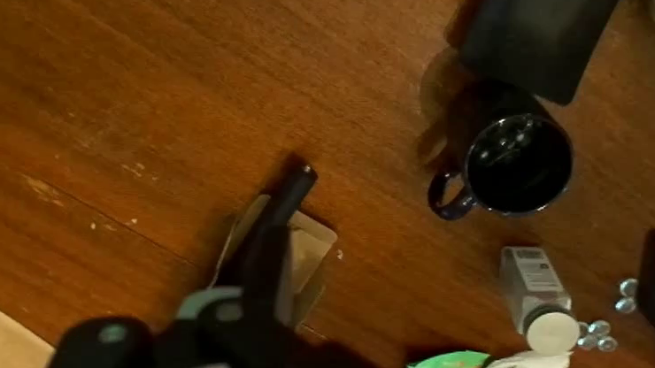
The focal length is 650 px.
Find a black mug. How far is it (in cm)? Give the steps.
Pixel: (507, 153)
Edge pixels: (492, 210), (522, 90)
Size in the image = √((522 - 492)² + (210 - 90)²) = 124 px
True size ≈ 9.5 cm
Depth = focal length × true size / size in the image = 650 × 9.5 / 124 = 49.8 cm
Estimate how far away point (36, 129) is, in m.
0.57
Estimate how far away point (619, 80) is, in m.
0.54
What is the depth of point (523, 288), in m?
0.54
